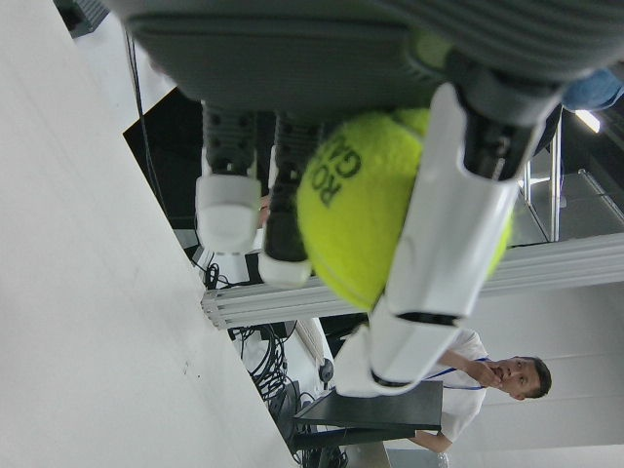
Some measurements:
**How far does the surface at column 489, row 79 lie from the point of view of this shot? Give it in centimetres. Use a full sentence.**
From where the picture was taken, the surface at column 489, row 79 is about 6.9 centimetres away.

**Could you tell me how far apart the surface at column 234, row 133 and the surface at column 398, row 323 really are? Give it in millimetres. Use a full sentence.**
Between the surface at column 234, row 133 and the surface at column 398, row 323, the distance is 74 millimetres.

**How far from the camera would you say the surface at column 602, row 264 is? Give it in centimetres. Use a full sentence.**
From where the picture was taken, the surface at column 602, row 264 is about 59.8 centimetres away.

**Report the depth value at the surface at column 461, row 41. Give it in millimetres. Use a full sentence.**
The camera is separated from the surface at column 461, row 41 by 62 millimetres.

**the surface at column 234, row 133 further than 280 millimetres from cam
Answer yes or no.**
no

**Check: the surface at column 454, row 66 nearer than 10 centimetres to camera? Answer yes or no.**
yes

